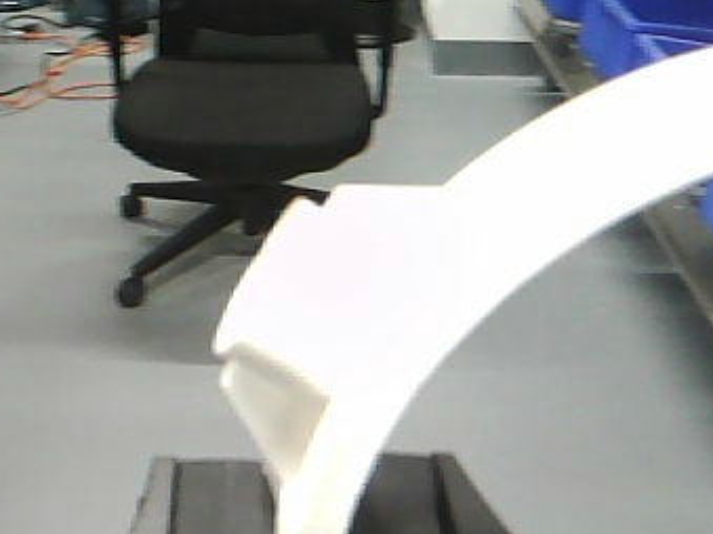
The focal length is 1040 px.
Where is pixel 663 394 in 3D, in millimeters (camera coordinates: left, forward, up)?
(-540, 1904, -226)

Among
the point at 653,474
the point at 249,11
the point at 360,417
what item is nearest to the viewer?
the point at 360,417

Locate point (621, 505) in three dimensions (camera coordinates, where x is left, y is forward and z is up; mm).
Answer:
(-405, 1658, -370)

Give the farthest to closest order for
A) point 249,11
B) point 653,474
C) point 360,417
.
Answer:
point 249,11, point 653,474, point 360,417

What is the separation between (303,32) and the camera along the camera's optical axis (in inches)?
87.29

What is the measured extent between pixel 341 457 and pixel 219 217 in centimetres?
208.1

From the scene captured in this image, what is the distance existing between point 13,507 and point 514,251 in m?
1.650

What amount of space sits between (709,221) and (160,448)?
3.105 feet

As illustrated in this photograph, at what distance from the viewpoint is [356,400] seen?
0.286 feet

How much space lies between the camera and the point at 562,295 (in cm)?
216.8

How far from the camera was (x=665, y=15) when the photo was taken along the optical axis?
2.385 metres

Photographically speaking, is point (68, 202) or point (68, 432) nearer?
point (68, 432)

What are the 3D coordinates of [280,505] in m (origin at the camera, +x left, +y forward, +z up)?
(0.007, 0.092, -0.021)

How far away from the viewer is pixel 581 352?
2.007m

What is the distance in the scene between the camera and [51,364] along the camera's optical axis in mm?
1913

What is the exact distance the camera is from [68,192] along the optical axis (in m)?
2.489

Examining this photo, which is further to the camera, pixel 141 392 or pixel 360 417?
pixel 141 392

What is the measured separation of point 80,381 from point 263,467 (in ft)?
6.059

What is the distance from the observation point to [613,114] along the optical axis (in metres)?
0.098

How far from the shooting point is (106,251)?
2.267 meters

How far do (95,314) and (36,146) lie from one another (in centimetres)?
82.7

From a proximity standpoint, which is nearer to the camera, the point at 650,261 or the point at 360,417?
the point at 360,417

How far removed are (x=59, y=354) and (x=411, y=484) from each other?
1.933 metres
